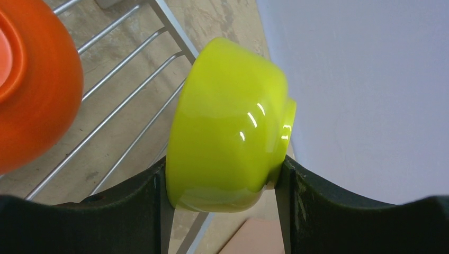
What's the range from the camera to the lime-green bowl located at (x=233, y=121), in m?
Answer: The lime-green bowl located at (x=233, y=121) sits about 0.10m away.
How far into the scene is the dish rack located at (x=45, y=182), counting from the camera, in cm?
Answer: Roughly 17cm from the viewpoint.
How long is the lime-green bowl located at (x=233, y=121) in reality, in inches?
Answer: About 3in, I think.
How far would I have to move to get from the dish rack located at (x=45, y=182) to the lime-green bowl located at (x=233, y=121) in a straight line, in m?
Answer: roughly 0.15m
